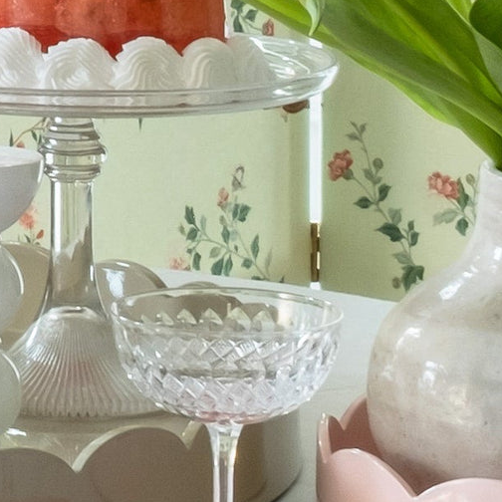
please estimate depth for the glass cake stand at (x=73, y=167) 136.0 centimetres
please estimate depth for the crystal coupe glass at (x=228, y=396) 117.6 centimetres
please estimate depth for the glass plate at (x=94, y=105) 133.0 centimetres
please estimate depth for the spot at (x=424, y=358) 124.8 centimetres
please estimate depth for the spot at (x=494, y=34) 125.6 centimetres
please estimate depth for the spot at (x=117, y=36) 141.3 centimetres
